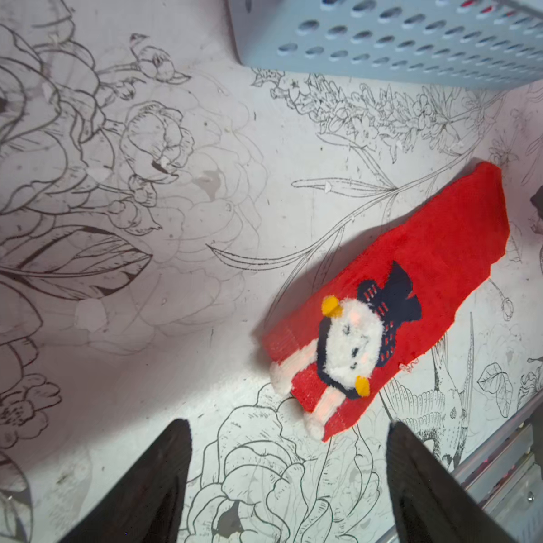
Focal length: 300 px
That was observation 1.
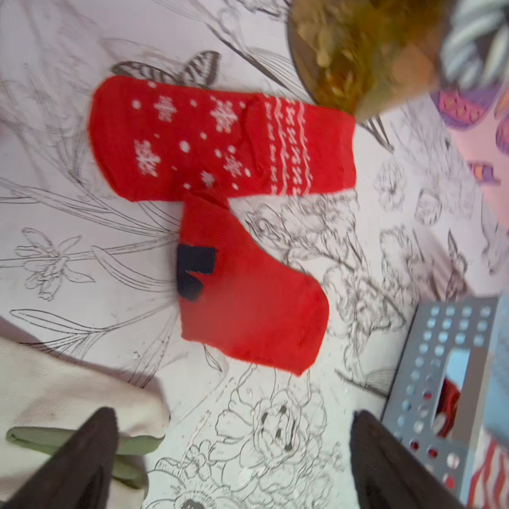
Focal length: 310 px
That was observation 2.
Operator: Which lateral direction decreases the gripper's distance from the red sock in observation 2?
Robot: left
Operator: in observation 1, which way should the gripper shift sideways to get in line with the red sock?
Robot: right
